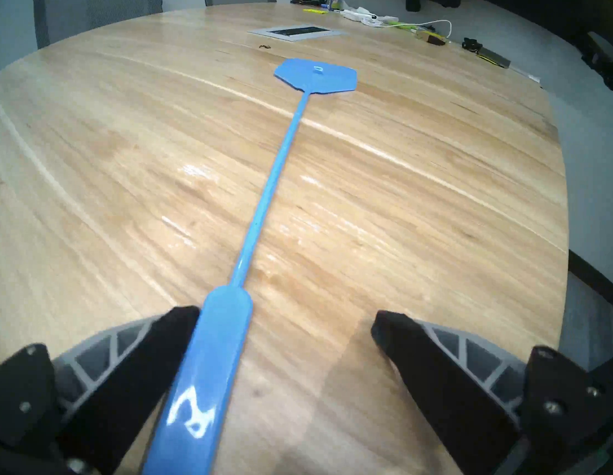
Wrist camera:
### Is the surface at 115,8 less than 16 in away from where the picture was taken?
No

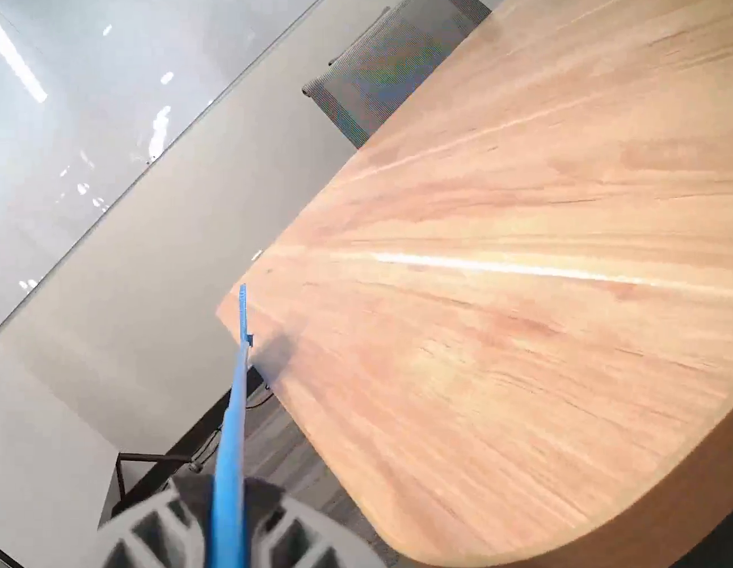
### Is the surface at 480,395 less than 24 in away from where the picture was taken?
Yes

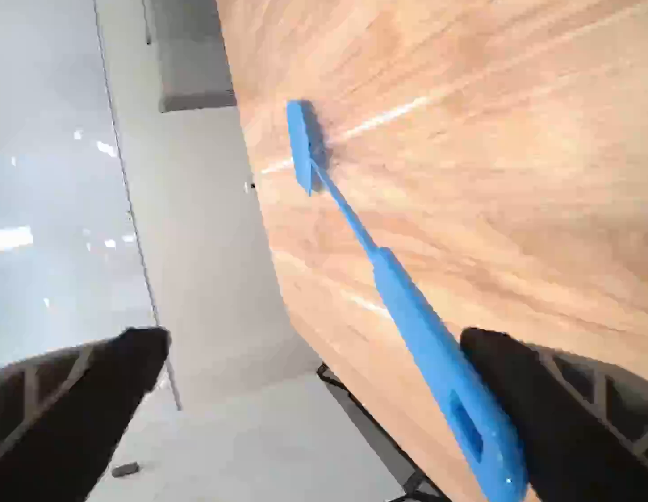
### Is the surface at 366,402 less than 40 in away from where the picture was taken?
Yes

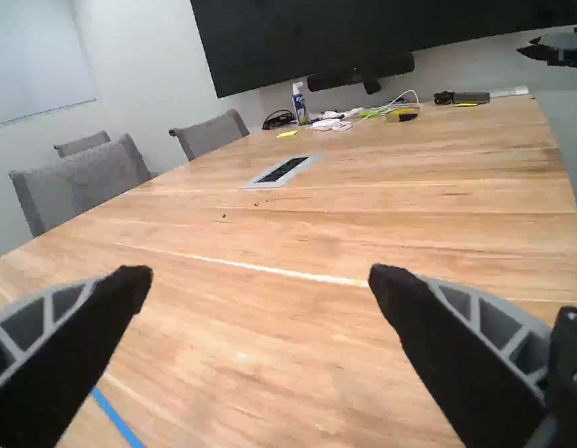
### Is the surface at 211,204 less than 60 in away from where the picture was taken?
Yes

